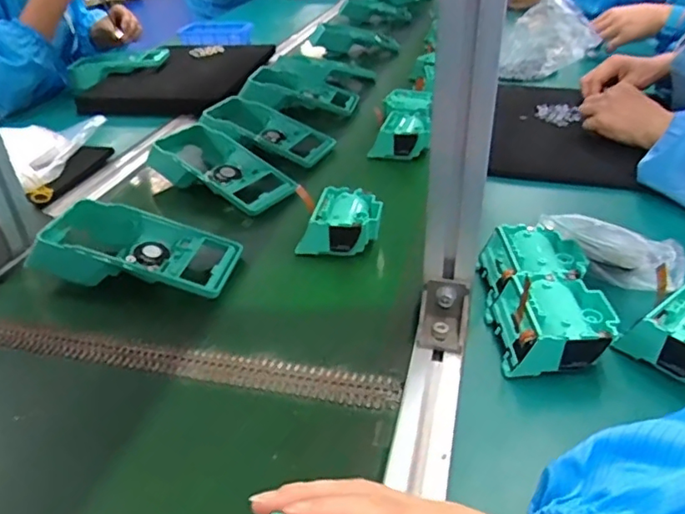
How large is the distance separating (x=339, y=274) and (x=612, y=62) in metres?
0.54

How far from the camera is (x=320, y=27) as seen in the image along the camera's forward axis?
48.19 inches

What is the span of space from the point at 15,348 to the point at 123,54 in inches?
29.47

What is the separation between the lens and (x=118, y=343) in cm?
46.1

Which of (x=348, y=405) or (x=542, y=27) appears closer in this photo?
(x=348, y=405)

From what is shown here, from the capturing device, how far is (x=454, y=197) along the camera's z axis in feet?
1.37

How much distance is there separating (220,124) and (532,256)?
0.46 m

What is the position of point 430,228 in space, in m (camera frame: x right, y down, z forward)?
(0.068, -0.022, 0.438)

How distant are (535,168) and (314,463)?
0.46 metres

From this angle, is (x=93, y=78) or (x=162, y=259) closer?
(x=162, y=259)

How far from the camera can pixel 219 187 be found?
657 mm

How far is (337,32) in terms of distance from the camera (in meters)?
1.22

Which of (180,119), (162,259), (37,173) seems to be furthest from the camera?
(180,119)

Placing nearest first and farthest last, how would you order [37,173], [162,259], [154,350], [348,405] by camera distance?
1. [348,405]
2. [154,350]
3. [162,259]
4. [37,173]

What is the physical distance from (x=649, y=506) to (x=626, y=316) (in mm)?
278

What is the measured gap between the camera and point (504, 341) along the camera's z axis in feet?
1.39

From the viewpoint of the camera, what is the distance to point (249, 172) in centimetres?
68.8

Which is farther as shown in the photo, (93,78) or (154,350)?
(93,78)

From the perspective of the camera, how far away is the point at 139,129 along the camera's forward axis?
0.88m

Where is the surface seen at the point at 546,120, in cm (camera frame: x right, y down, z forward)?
(29.6, -19.8, 81.9)

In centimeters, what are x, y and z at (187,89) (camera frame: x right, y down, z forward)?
(-27.9, -30.1, 101.7)

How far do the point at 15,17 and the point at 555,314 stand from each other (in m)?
1.00

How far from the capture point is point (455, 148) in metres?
0.40
